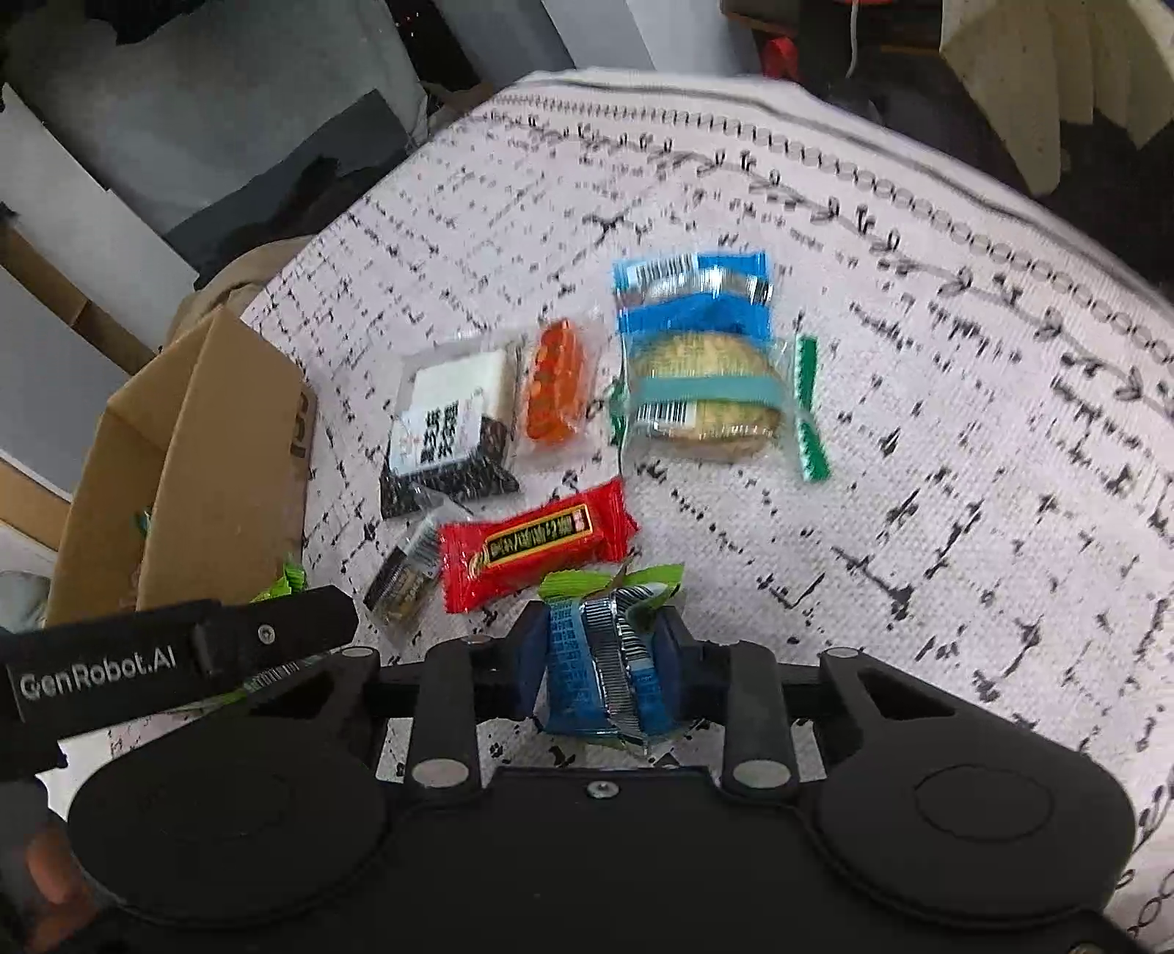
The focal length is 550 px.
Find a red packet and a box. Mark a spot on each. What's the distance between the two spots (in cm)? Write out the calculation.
Red packet: pixel (486, 561), depth ≈ 18.1 cm
Box: pixel (202, 442), depth ≈ 20.3 cm
Gap across the image ≈ 15.3 cm
Depth gap = 20.3 - 18.1 = 2.2 cm
Total distance = √(gap across the image² + depth gap²) = √(15.3² + 2.2²) = 15.5 cm
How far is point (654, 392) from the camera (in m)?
0.182
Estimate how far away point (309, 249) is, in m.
0.426
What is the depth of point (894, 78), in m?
0.461
